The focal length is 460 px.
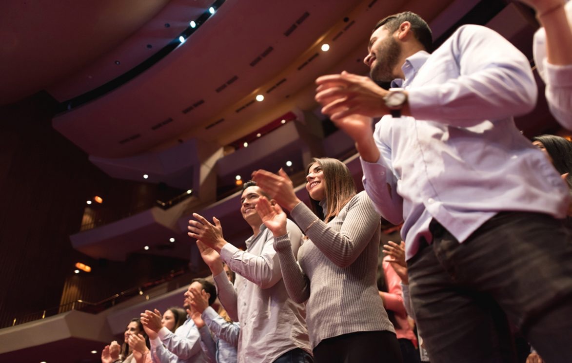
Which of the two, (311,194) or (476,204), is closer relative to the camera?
(476,204)

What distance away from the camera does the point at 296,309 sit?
228 centimetres

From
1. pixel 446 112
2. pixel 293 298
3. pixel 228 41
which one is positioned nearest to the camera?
pixel 446 112

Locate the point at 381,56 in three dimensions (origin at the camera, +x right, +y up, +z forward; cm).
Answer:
(36, 47, 172)

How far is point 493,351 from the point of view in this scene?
113 centimetres

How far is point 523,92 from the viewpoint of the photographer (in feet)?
3.84

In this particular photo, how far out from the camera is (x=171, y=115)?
15609 millimetres

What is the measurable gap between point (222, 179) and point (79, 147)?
5529 millimetres

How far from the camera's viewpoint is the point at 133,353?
4027 mm

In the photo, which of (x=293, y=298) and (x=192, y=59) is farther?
(x=192, y=59)

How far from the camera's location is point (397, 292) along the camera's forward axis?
302cm

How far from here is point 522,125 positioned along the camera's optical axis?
1097 centimetres

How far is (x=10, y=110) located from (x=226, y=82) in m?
7.94

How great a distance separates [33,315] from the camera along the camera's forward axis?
1303 centimetres

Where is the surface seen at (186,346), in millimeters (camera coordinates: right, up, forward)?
(-719, -1189, 3297)

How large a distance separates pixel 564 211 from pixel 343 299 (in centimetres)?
92

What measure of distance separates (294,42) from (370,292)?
41.5ft

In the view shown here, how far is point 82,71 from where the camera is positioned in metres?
15.8

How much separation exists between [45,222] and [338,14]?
11567mm

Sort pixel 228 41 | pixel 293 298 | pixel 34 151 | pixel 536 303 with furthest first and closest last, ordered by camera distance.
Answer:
1. pixel 34 151
2. pixel 228 41
3. pixel 293 298
4. pixel 536 303

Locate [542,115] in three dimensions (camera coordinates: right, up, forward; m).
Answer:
(5.92, 1.52, 10.55)

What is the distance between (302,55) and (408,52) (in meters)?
13.0

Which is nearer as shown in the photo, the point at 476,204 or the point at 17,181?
the point at 476,204
